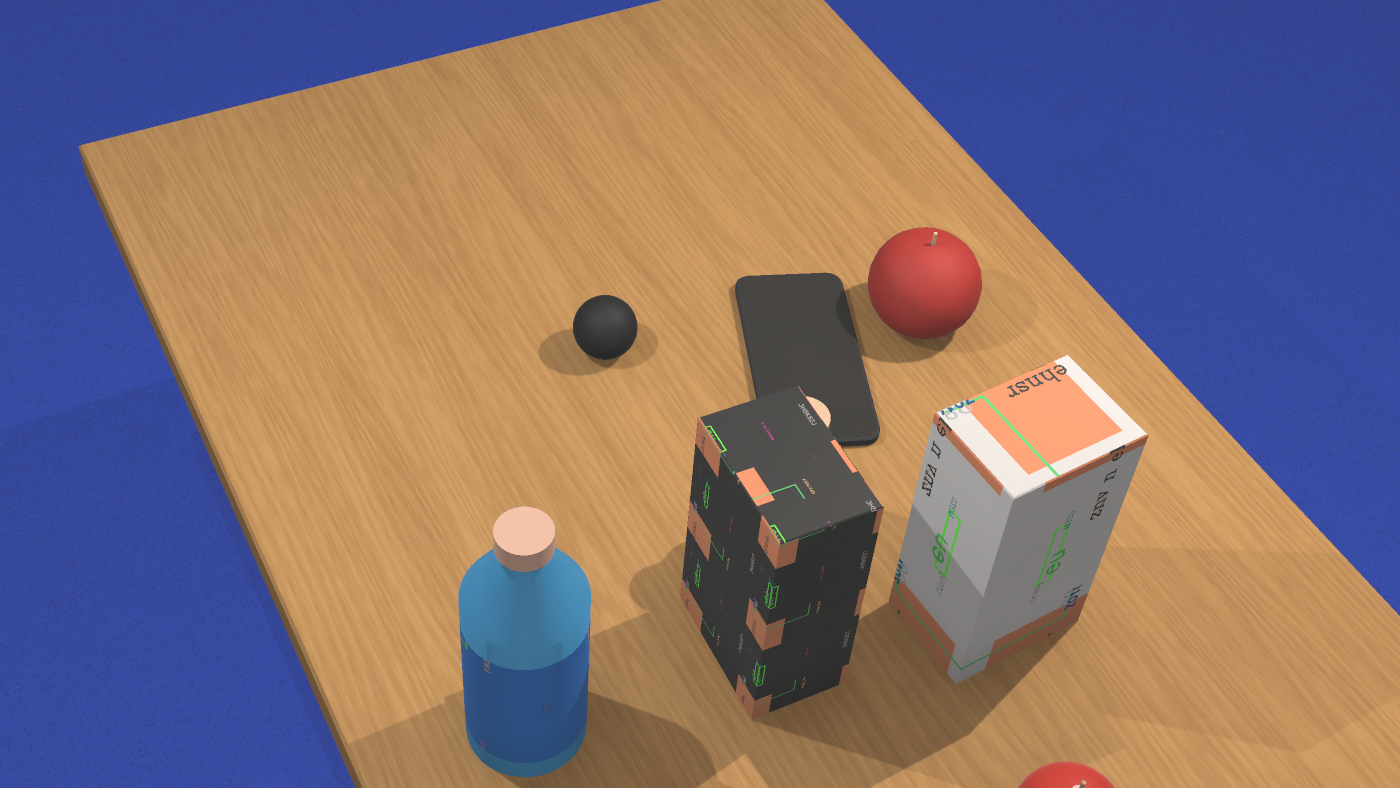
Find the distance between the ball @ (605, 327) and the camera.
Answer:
It's roughly 114.1 centimetres from the lens.
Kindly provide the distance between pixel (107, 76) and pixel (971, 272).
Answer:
Best guess: 199.9 centimetres.
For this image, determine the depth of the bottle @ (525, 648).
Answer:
About 86.7 centimetres from the camera.
